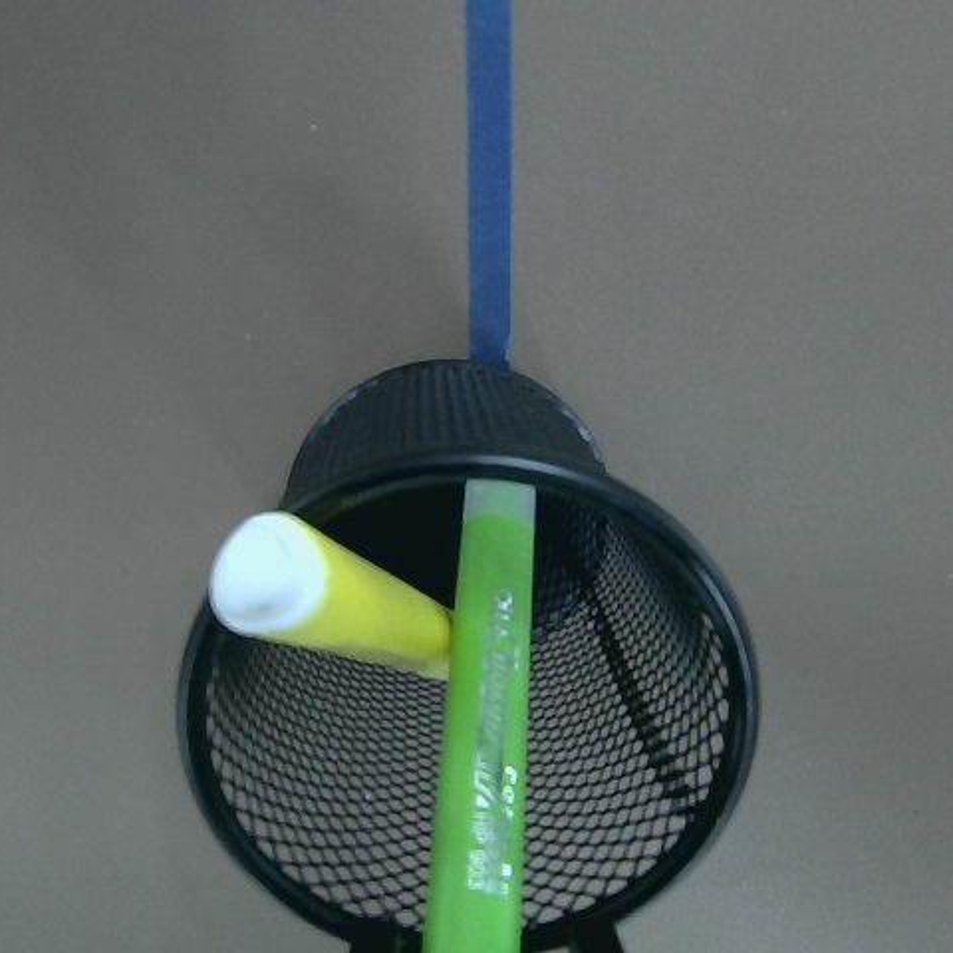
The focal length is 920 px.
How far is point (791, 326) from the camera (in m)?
0.22
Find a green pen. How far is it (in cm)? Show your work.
Position in the image: (475, 862)
Edge pixels: (445, 715), (525, 720)
Size in pixels = √((525 - 445)² + (720 - 715)²) = 80 px
Actual size ≈ 1.2 cm
Distance from the camera = focal length · actual size / size in pixels = 920 · 1.2 / 80 = 13.8 cm
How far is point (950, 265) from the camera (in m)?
0.21
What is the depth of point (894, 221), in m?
0.21
